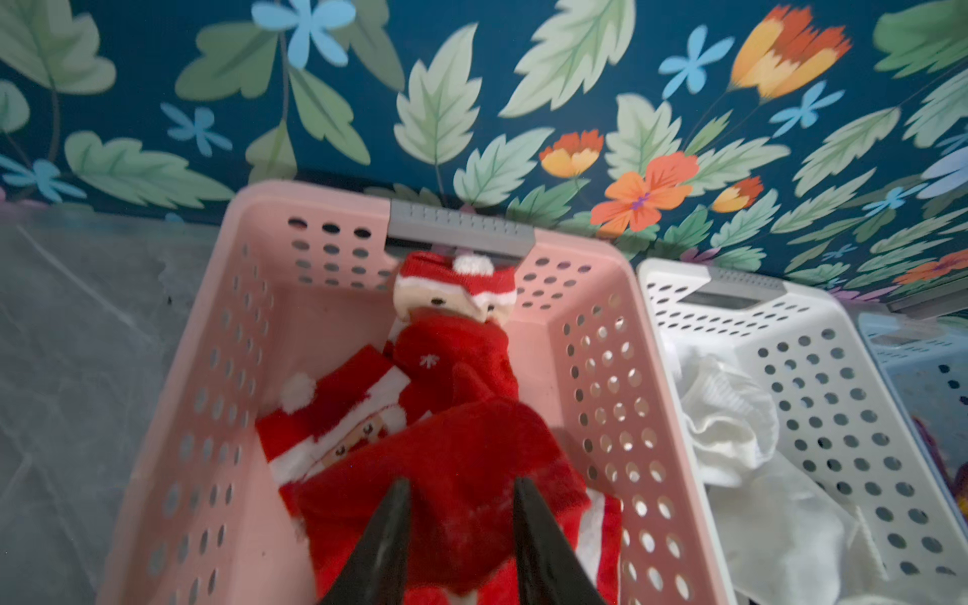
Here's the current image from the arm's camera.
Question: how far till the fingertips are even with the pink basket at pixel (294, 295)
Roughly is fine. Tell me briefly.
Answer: I'd say 5 in.

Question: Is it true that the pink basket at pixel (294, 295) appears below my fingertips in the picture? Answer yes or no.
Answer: No.

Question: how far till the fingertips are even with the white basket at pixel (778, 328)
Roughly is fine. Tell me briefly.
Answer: I'd say 8 in.

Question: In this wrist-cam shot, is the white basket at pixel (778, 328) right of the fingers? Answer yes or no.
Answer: Yes.

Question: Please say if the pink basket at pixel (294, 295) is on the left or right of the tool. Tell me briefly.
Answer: Left, no doubt.

